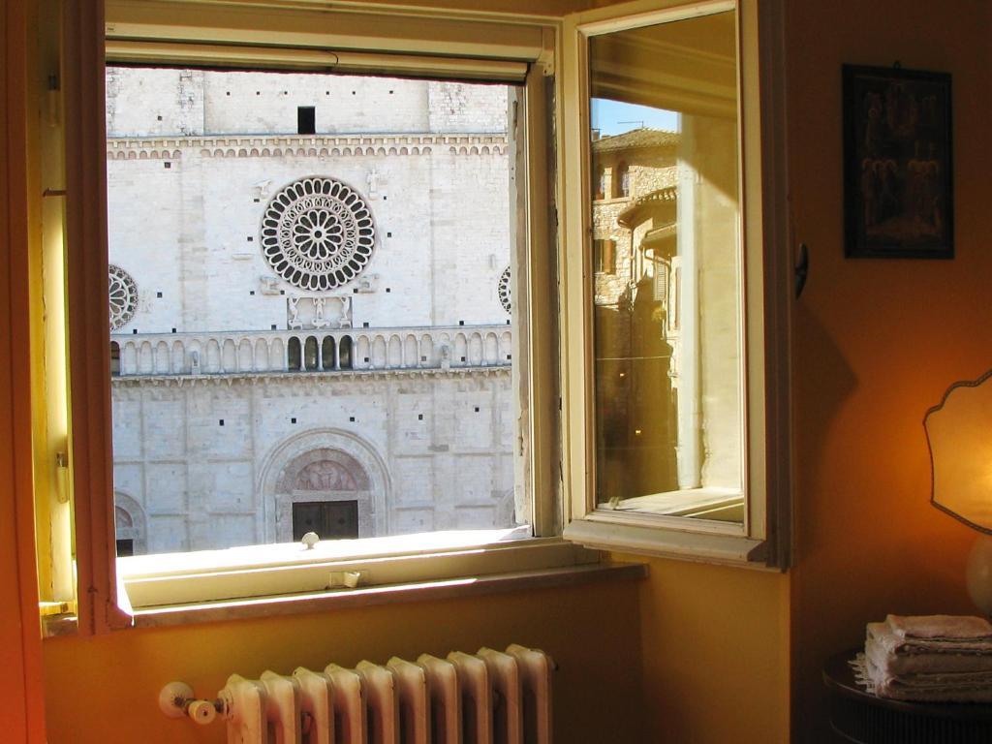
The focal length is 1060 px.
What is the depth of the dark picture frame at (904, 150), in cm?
183.6
